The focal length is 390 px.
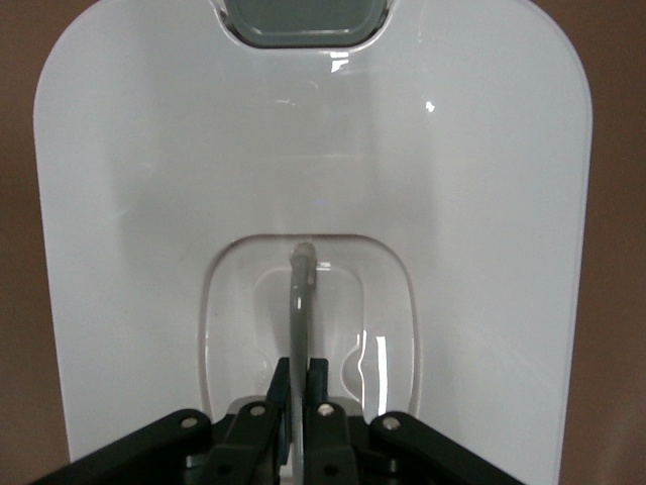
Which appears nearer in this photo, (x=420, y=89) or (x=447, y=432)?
(x=420, y=89)

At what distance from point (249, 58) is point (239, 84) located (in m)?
0.01

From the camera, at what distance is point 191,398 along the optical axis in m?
0.18

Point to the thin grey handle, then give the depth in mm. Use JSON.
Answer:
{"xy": [299, 303], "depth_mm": 160}

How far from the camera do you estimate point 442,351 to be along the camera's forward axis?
16.8cm

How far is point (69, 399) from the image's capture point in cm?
17.6

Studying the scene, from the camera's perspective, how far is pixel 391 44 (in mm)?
144

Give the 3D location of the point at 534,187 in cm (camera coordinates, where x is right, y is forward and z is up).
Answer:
(8.1, 15.2, 2.3)

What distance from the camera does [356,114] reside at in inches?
5.91

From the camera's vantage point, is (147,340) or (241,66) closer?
(241,66)

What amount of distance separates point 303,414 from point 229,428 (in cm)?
3.1

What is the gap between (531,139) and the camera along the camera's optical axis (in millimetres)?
148

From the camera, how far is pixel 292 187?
15.9cm

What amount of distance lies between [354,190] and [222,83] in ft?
0.21

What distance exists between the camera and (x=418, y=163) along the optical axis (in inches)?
6.01

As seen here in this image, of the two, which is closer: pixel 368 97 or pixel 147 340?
pixel 368 97

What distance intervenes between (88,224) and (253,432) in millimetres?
114

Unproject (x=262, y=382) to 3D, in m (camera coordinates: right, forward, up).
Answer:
(-0.029, 0.178, -0.062)
